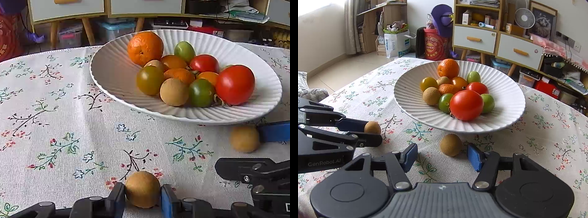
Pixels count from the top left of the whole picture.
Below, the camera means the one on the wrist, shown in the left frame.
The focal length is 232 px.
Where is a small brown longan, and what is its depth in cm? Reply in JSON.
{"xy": [142, 193], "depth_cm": 14.1}
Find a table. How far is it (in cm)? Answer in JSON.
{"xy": [25, 121], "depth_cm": 22.5}
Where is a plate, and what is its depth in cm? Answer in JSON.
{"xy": [112, 75], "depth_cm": 23.3}
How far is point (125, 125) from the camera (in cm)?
22.3
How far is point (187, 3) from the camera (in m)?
1.030
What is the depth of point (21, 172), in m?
0.177
